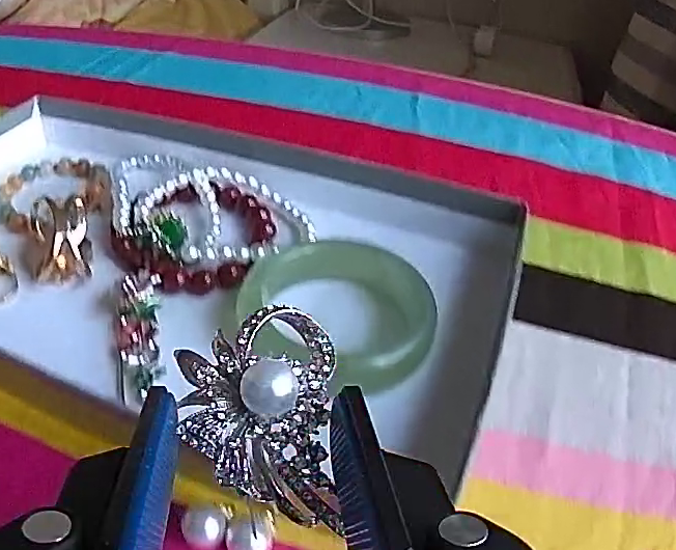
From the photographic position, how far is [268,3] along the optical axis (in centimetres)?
110.7

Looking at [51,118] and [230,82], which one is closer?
[51,118]

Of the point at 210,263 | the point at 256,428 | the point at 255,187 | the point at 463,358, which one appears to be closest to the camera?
the point at 256,428

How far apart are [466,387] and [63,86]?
1.232 feet

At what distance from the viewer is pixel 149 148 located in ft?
1.124

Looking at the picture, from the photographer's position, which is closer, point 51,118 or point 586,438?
point 586,438

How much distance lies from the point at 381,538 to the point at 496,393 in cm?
17.8

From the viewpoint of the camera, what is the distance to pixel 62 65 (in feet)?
1.545

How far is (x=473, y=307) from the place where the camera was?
0.275 m

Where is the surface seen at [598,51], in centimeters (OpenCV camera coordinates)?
(47.4, -38.7, 102.6)

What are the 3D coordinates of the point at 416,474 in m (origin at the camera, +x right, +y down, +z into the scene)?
(0.012, 0.029, 0.091)

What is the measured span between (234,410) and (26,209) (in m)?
0.243

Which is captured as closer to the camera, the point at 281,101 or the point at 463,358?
the point at 463,358

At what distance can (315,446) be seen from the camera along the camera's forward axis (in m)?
0.116

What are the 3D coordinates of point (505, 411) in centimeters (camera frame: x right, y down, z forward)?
(6.5, 5.2, 23.7)

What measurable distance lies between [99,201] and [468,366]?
7.74 inches

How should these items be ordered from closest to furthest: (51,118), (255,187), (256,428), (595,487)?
(256,428)
(595,487)
(255,187)
(51,118)

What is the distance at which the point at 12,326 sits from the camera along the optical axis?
0.245 metres

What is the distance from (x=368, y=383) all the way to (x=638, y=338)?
13.7 cm

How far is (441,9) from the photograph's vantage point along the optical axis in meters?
1.066

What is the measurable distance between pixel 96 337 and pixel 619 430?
0.213 metres

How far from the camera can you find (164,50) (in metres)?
0.501

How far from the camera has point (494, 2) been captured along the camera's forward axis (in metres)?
1.031
